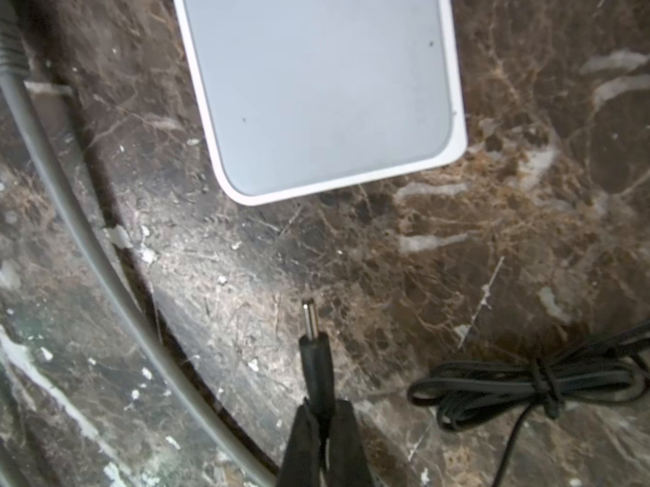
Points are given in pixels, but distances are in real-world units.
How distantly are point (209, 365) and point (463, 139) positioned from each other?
4.56 inches

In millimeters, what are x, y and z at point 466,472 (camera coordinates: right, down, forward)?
(55, 83, 130)

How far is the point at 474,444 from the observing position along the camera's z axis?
5.02 inches

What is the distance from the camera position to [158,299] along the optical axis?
0.125m

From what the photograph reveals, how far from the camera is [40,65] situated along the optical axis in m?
0.112

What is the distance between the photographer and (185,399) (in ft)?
0.419

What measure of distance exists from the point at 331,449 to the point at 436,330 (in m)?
0.062

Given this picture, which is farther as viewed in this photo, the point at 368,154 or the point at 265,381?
the point at 265,381

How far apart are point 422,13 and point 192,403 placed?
14.3 centimetres

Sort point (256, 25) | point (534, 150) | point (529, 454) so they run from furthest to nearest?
point (529, 454) > point (534, 150) > point (256, 25)

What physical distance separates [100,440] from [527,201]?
18.8 cm

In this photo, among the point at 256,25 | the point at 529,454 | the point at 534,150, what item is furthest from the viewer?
the point at 529,454

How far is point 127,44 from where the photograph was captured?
10.8cm

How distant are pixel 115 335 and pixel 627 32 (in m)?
0.200

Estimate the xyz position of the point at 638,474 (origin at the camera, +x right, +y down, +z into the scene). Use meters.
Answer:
(0.118, 0.081, 0.126)

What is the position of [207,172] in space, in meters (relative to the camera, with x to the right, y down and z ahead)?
(-0.041, -0.023, 0.115)

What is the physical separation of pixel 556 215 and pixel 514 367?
5.2 centimetres

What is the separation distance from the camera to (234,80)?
0.089 m

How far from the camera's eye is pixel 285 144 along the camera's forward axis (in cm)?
9.1

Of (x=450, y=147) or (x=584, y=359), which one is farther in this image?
(x=584, y=359)

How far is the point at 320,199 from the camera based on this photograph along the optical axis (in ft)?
0.374

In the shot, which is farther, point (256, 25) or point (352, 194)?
point (352, 194)

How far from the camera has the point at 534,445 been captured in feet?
0.414
